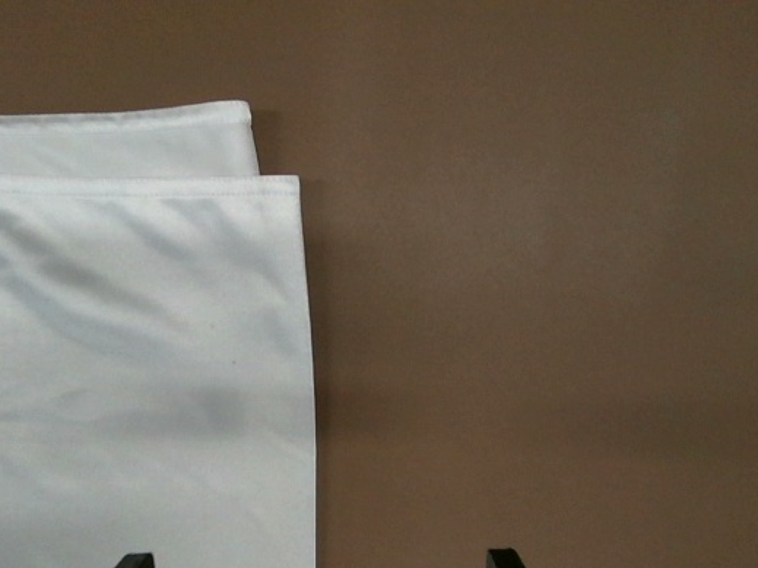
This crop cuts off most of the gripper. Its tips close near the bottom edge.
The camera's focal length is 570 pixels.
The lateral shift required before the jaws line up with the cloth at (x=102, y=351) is one hundred forty-three millimetres to the left.
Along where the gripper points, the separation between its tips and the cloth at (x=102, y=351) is one hundred eighty-two millimetres.
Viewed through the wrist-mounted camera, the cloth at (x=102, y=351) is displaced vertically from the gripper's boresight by forty millimetres up.
